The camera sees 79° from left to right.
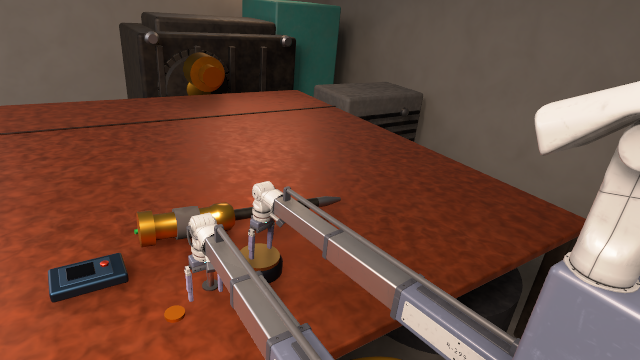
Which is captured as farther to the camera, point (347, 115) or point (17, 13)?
point (17, 13)

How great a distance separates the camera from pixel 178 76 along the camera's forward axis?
3723 mm

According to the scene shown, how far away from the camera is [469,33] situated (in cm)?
402.0

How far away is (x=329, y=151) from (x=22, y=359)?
1.914 m

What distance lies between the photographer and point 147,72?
3.633 meters

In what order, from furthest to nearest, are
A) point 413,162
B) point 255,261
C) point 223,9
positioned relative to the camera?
1. point 223,9
2. point 413,162
3. point 255,261

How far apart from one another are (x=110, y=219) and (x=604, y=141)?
3573 millimetres

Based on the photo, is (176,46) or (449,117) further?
(449,117)

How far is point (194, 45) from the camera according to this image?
3.768 metres

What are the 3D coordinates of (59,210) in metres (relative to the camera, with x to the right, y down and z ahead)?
(-1.118, 0.131, 1.682)

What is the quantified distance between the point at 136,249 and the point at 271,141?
136.6 centimetres

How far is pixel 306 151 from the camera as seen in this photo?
101.40 inches

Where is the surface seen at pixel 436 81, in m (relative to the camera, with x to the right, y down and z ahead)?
(1.328, -1.122, 4.464)

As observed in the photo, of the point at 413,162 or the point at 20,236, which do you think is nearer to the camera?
the point at 20,236

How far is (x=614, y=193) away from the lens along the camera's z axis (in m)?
0.380

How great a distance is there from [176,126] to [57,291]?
5.839ft

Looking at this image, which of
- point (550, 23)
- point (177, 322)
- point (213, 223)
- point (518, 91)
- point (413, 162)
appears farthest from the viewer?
point (518, 91)

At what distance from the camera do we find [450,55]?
4.252m

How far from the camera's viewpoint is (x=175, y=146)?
245.8 centimetres

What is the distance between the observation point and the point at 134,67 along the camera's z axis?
3834mm

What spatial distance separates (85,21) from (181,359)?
14.865 ft

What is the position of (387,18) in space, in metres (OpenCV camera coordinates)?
(0.849, -2.031, 4.927)

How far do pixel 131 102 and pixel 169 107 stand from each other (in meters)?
0.335
